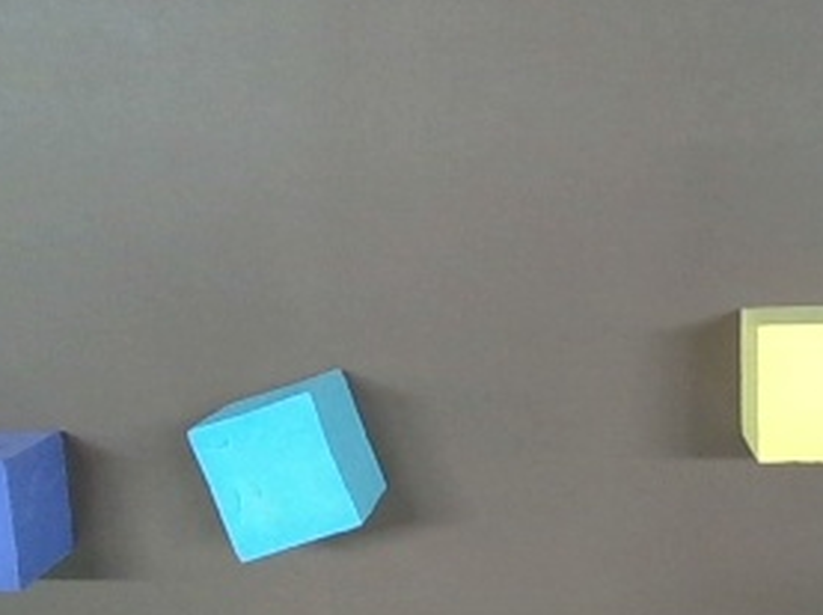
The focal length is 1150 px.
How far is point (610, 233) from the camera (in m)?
0.529
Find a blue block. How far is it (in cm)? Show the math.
Position in the image: (289, 459)
Opposite edges: (213, 497), (366, 438)
Apparent span = √((366 − 213)² + (497 − 438)²) = 164 px
True span ≈ 7.2 cm
Depth = focal length × true span / apparent span = 1150 × 7.2 / 164 = 50.5 cm
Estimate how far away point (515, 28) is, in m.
0.512
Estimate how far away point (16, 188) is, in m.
0.535
